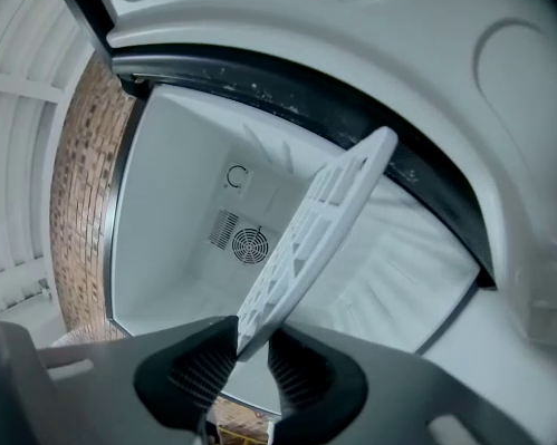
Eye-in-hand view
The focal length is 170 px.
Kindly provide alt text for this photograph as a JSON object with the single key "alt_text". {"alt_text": "Wide-angle view of a black gripper holding a white slotted panel at the opening of a white appliance interior with round and slotted vents."}
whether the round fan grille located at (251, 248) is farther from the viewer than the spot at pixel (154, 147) Yes.
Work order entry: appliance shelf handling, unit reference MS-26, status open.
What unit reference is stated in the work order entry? MS-26
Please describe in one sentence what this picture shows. A black two-fingered gripper holds a white slotted panel in front of the open, white interior of what appears to be a refrigerator or similar appliance, with a brick wall visible to the left.
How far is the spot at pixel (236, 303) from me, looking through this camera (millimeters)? 376 millimeters.
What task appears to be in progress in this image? The gripper appears to be placing a white slotted shelf into, or removing it from, an open appliance.
